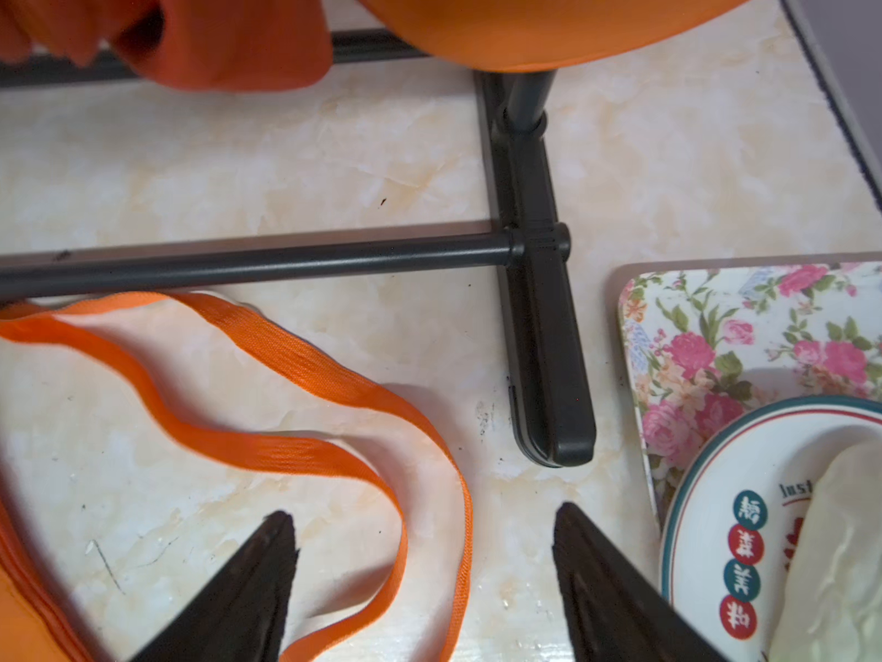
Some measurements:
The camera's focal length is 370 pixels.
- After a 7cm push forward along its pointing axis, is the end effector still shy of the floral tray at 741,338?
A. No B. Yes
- B
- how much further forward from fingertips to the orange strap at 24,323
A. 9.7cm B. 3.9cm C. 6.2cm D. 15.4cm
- D
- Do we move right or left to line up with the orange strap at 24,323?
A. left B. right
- A
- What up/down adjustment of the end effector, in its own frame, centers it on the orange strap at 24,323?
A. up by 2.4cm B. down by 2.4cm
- B
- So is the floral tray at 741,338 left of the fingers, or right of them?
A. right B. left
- A
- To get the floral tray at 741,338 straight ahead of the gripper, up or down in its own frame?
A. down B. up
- A
